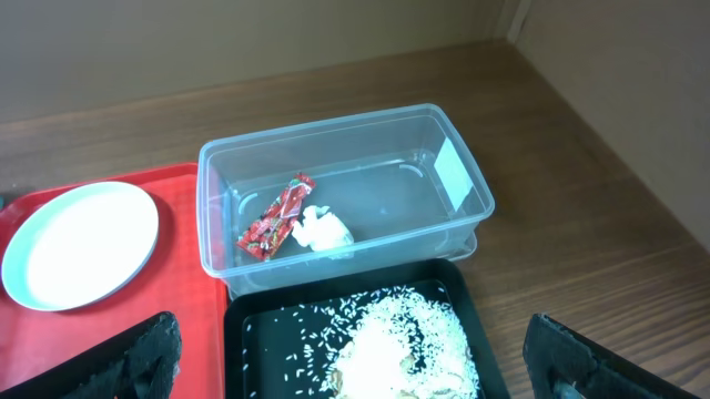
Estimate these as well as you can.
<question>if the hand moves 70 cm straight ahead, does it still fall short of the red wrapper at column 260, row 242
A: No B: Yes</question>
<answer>A: No</answer>
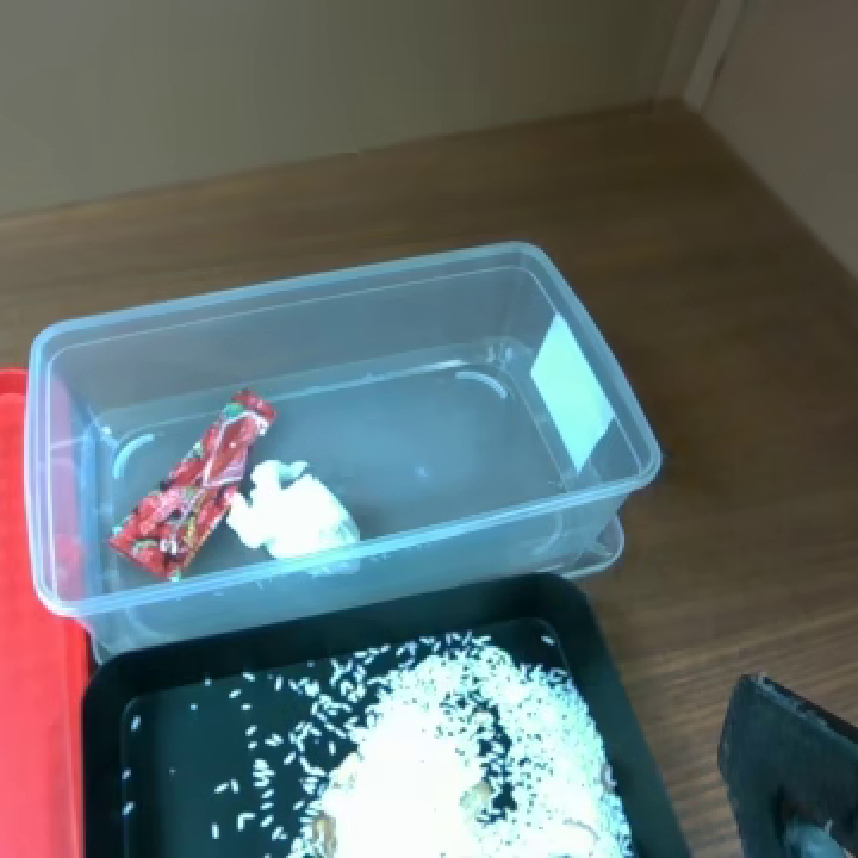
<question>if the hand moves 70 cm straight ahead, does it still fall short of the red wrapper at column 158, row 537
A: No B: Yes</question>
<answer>A: No</answer>
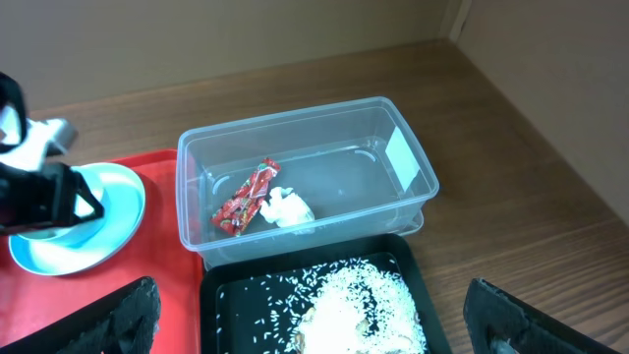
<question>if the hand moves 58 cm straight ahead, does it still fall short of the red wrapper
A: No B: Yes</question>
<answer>A: No</answer>
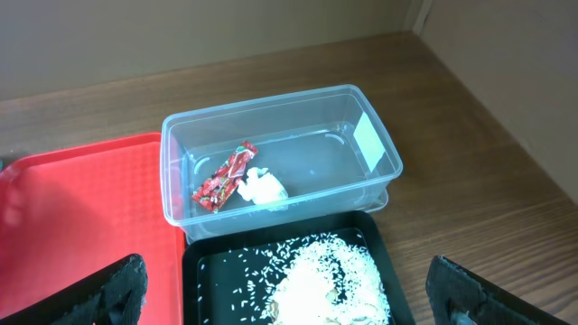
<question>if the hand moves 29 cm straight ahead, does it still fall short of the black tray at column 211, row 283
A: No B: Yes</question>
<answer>A: No</answer>
